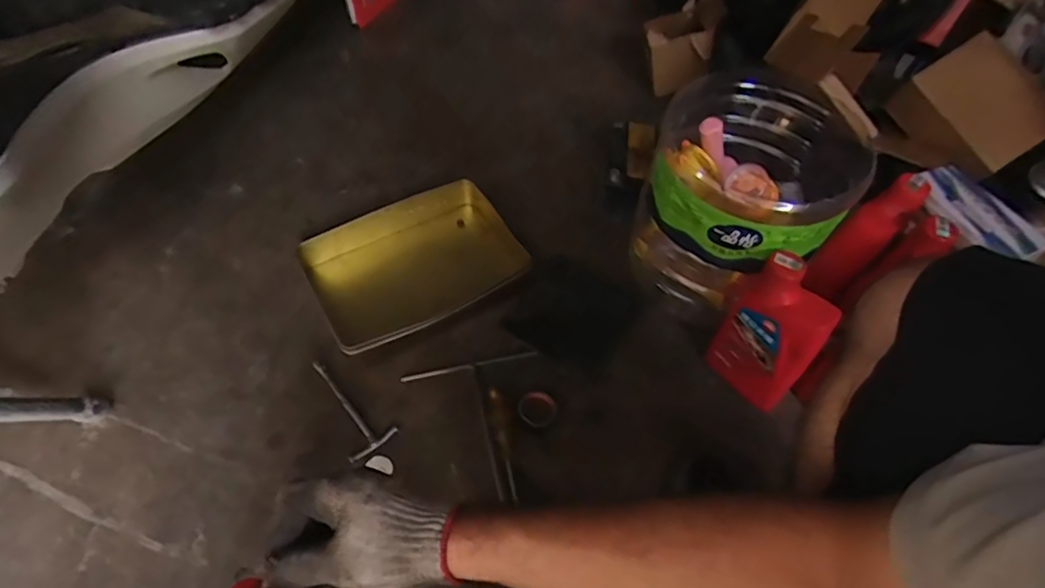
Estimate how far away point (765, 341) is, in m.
0.664
